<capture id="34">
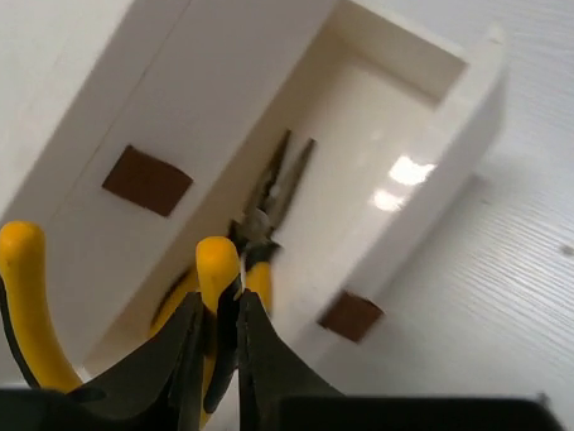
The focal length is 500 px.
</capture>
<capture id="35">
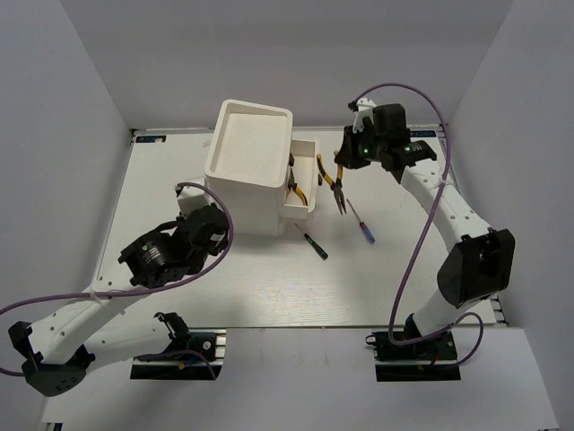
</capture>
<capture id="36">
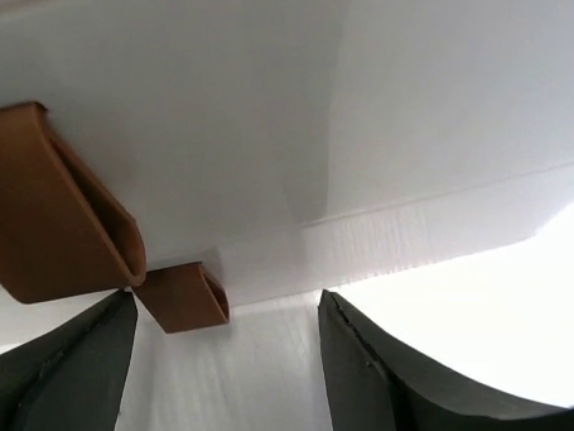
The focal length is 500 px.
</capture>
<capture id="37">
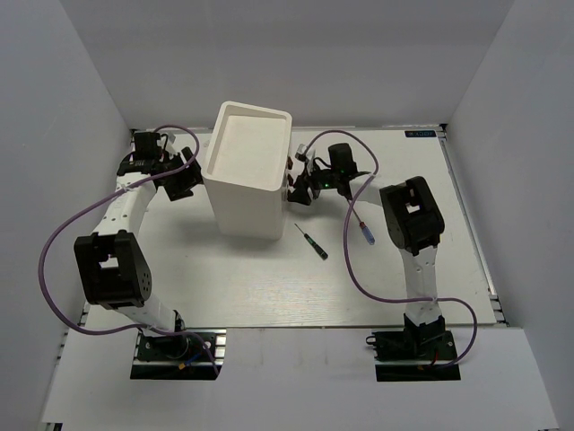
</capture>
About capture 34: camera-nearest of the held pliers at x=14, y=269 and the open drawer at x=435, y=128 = the held pliers
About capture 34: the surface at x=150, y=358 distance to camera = 9.0cm
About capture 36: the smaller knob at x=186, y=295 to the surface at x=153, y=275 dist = 1.1cm
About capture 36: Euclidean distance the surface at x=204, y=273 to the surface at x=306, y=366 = 6.4cm
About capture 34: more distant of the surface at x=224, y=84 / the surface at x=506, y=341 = the surface at x=506, y=341
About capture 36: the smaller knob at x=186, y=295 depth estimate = 12.5cm
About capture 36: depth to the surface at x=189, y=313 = 13.4cm
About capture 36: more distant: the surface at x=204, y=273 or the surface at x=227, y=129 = the surface at x=204, y=273
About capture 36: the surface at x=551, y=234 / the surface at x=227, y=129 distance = 14.3cm
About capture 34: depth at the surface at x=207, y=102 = 20.3cm
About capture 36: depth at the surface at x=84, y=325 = 10.7cm
